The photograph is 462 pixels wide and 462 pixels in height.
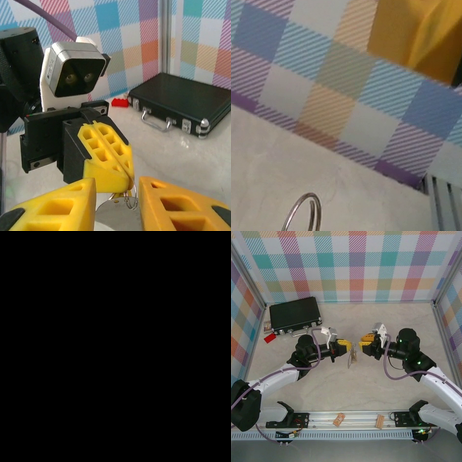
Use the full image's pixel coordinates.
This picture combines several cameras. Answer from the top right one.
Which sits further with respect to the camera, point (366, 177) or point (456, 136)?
point (456, 136)

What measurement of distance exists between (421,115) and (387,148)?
0.296 feet

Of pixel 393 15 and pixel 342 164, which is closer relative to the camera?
pixel 393 15

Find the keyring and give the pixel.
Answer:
(303, 216)

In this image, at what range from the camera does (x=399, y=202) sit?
64.3 cm

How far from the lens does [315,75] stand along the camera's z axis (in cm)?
72.7

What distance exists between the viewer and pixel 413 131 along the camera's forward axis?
0.746 meters

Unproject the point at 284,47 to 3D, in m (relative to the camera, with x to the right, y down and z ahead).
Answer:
(-0.116, -0.127, 0.715)

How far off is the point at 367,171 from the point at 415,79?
0.603 feet

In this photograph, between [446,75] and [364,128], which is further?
[364,128]

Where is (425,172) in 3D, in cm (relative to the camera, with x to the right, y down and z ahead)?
(14.6, 10.9, 77.2)

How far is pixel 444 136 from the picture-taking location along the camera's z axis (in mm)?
742

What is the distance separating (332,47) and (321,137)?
0.180 meters

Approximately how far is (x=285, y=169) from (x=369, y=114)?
0.226 m

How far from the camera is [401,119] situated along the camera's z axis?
74.0 centimetres

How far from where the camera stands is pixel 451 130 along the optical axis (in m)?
0.737

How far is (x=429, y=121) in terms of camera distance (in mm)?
736

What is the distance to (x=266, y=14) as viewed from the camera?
2.286 ft
